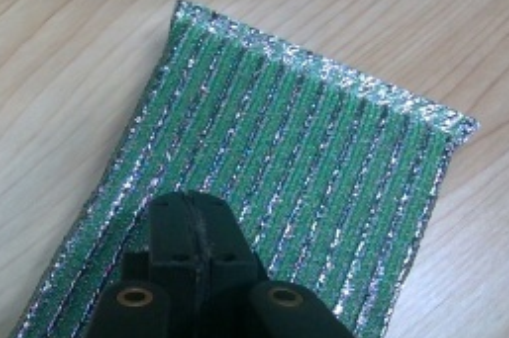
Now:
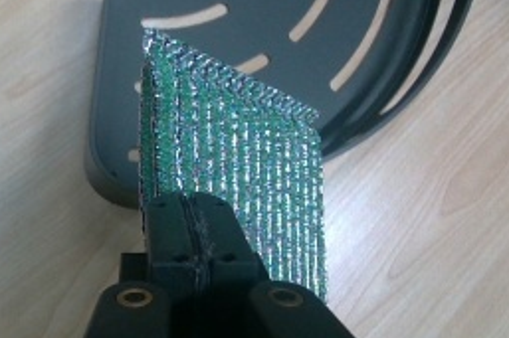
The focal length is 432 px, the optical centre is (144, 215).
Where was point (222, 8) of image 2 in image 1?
out of view
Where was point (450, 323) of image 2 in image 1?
out of view
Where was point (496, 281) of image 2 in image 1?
out of view
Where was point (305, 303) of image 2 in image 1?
on the gripper
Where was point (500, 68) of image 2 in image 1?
out of view
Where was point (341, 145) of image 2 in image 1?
out of view
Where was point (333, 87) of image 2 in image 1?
out of view
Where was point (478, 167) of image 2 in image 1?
out of view
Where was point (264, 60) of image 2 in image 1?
out of view
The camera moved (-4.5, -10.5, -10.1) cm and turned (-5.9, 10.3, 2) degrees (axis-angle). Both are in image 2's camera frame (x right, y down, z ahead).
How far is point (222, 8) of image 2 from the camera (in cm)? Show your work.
Same point in image 1: out of view, so can't triangulate
Depth by eye ≈ 26.2 cm
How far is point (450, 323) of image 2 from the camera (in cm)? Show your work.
Same point in image 1: out of view, so can't triangulate
Depth by eye ≈ 26.2 cm
